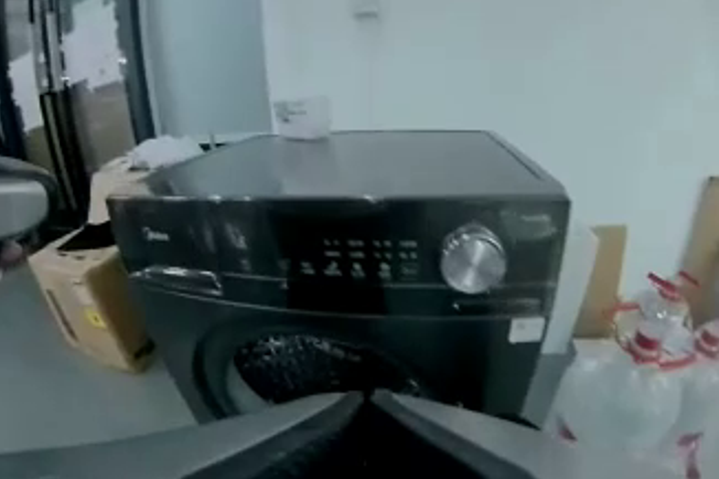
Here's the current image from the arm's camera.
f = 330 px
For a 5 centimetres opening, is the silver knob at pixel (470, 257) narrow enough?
No.

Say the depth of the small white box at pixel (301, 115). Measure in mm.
Roughly 688 millimetres.

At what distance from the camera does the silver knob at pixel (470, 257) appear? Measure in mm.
Roughly 320 millimetres.

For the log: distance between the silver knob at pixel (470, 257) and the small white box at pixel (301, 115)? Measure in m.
Roughly 0.526 metres.

